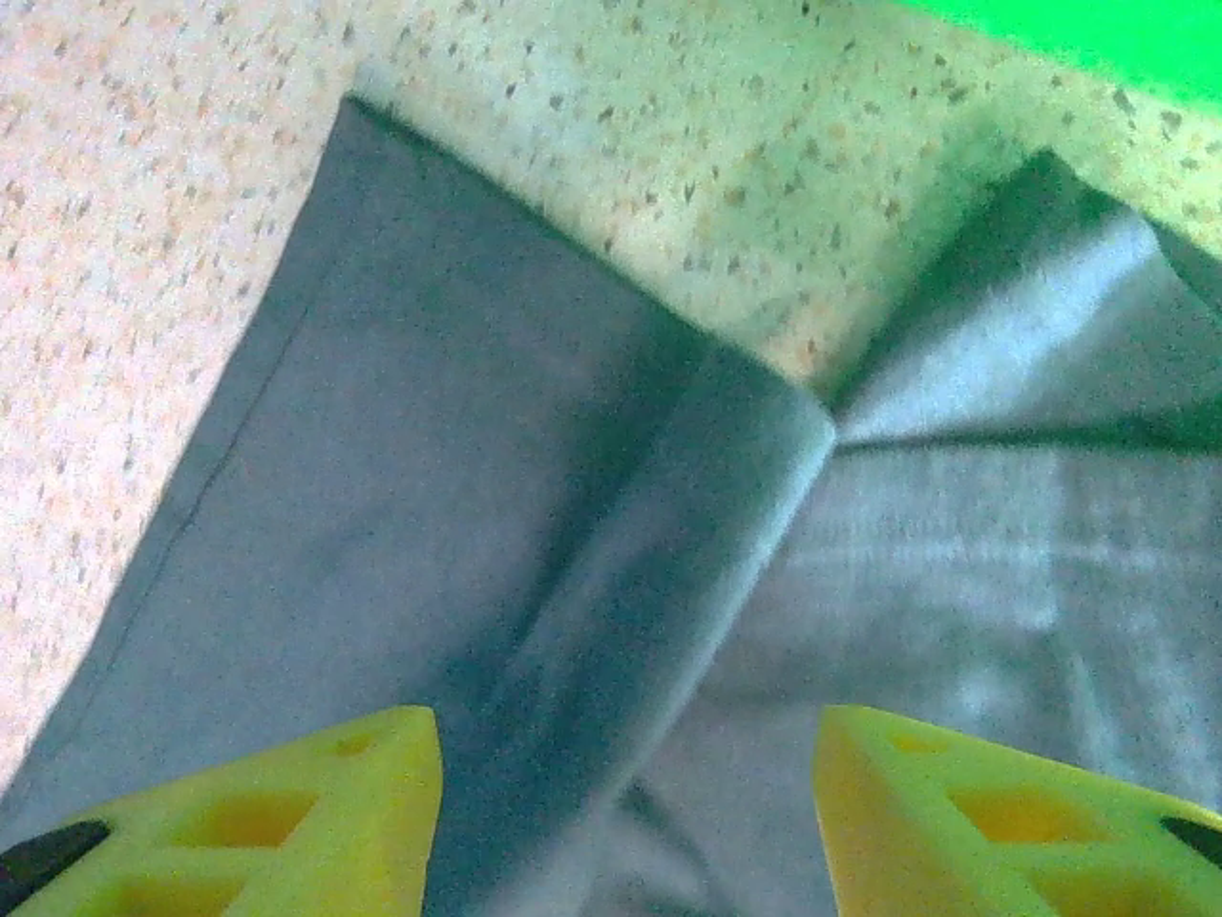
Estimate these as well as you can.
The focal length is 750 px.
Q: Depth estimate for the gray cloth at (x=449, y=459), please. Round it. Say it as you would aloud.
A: seven inches
